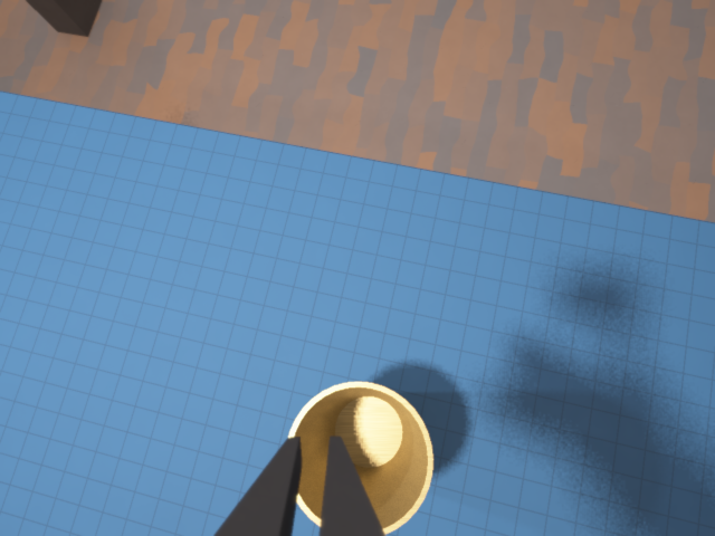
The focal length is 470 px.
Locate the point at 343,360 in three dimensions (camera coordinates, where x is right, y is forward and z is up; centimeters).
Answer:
(-1.2, 39.9, -7.8)

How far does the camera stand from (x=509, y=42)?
1.380 metres

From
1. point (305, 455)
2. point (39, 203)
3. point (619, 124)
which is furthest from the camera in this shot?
point (619, 124)

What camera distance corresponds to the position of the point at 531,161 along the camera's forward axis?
130.3 centimetres

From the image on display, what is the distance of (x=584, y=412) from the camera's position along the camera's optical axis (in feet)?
1.234

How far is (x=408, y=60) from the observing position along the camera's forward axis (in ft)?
4.574

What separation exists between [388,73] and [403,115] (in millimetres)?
145

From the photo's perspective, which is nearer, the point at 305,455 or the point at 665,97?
the point at 305,455

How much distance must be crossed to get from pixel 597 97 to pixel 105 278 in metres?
1.363

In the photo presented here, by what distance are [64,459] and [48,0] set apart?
1473mm

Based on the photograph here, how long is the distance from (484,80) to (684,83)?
548 mm

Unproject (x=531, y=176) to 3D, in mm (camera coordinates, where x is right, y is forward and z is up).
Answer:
(478, 1295, 250)

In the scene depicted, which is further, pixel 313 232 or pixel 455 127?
pixel 455 127

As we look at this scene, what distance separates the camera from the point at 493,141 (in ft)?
4.343

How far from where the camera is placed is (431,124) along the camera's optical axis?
134.8 cm

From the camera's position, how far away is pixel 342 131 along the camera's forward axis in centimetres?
136.6

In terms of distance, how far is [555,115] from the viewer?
1324 mm
